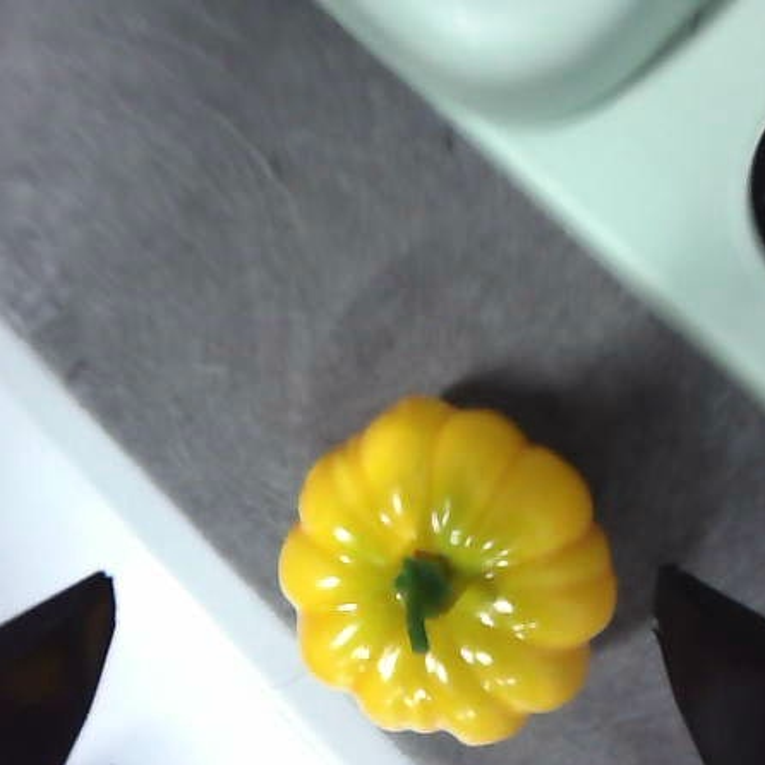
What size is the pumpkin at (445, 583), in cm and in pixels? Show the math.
True size ~ 7.8 cm
Edges: (397, 729), (502, 415)
Size in pixels = sqrt((502 - 397)**2 + (729 - 415)**2) = 331 px
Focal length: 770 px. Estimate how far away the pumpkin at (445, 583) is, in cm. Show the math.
Distance = focal length * true size / size in pixels = 770 * 7.8 / 331 = 18.1 cm
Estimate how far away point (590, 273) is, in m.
0.208
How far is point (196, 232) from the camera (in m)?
0.241
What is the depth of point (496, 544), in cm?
17.5
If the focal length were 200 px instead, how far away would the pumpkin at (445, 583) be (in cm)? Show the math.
Distance = focal length * true size / size in pixels = 200 * 7.8 / 331 = 4.7 cm
